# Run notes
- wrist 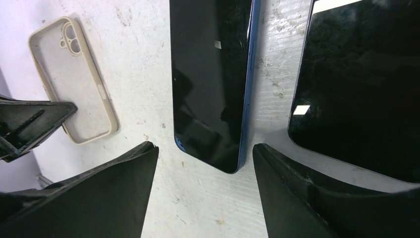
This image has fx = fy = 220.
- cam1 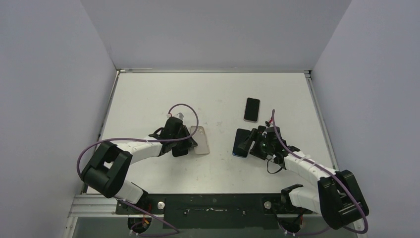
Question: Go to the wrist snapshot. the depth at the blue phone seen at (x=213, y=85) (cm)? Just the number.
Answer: 15.5

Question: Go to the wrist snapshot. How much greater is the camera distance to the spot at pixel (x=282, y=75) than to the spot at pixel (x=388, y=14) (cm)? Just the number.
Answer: 4.2

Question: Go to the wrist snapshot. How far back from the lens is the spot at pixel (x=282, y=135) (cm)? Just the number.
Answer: 14.2

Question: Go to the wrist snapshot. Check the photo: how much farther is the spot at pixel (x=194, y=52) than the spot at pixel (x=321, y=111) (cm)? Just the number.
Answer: 3.9

